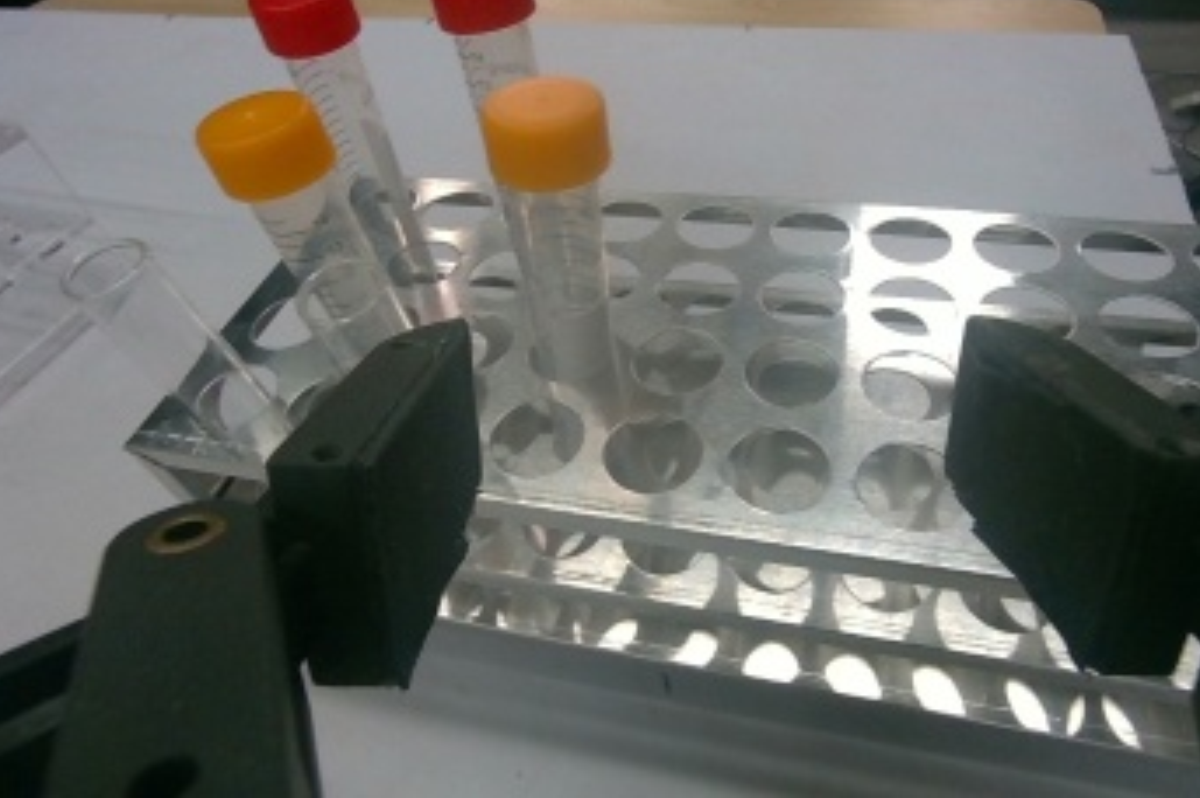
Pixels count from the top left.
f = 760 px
Which image half, left or right, should the arm drop a lid in so it is on the other side from the orange cap at (267, 148)?
right
Bucketing x into two bins where bin 0 is the right half, which does the orange cap at (267, 148) fall in, column 1 or column 0?
column 1
